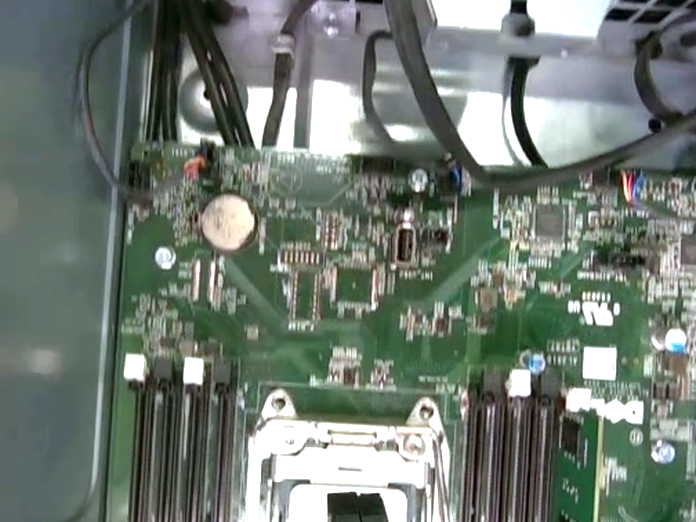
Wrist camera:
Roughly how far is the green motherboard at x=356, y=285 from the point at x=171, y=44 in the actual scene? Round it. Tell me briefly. Looks like 13 cm.
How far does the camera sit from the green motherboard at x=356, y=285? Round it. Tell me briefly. Looks like 21 cm.
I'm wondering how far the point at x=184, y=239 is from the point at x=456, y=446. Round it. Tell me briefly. ~13 cm
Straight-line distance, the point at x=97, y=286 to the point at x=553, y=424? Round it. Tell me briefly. roughly 17 cm
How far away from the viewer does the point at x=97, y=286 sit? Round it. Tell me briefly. 19 cm or so.
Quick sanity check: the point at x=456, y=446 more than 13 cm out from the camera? Yes.
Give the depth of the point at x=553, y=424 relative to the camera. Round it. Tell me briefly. Somewhere near 20 cm.
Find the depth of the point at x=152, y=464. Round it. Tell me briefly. Approximately 20 cm.
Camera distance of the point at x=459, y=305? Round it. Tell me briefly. About 21 cm from the camera.
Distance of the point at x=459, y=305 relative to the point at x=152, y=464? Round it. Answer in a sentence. My estimate is 13 cm.
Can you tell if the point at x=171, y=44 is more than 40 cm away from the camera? No.
